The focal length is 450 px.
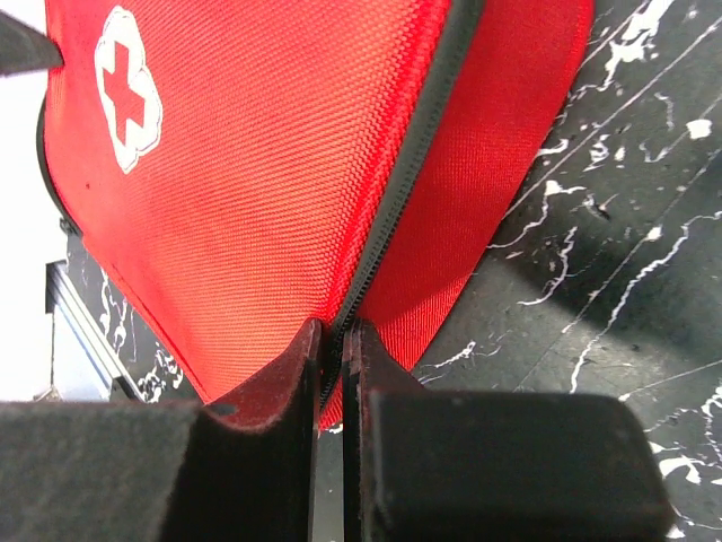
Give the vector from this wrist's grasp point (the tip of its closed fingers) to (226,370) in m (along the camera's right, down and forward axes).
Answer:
(-0.047, 0.022, 0.032)

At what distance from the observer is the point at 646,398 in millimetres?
168

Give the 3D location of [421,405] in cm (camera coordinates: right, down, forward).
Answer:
(0.5, 1.0, 3.4)

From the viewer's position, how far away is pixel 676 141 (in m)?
0.15

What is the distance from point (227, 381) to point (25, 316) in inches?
24.31

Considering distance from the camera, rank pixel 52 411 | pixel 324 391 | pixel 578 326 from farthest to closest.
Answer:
pixel 578 326, pixel 324 391, pixel 52 411

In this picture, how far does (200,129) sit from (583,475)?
150mm

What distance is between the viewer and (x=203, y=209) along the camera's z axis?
159 millimetres

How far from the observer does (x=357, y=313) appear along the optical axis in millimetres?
137

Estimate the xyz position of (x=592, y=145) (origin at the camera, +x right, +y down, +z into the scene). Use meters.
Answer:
(0.086, -0.049, 0.164)

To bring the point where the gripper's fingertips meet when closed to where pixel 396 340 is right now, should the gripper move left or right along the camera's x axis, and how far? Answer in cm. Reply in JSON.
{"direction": "right", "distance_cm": 2.2}

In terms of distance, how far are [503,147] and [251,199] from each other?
0.09 m

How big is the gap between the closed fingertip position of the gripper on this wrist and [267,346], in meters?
0.03

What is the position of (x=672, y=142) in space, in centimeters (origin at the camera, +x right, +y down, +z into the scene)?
(10.6, -4.5, 14.9)

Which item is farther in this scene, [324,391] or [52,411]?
[324,391]

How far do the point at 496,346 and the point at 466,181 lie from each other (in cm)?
8.9

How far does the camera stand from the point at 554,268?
0.18 m

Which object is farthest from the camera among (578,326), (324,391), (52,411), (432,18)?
(578,326)

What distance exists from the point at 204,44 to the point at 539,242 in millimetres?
143

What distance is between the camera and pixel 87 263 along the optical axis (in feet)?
1.73

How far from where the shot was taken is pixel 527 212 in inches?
7.26

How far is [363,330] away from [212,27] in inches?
3.93

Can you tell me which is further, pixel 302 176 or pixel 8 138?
pixel 8 138

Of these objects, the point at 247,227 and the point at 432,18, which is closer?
the point at 432,18

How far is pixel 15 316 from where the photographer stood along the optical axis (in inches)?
24.31

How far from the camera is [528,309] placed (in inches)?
7.55

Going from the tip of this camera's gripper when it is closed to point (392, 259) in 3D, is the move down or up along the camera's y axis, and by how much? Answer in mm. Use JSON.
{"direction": "up", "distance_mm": 22}
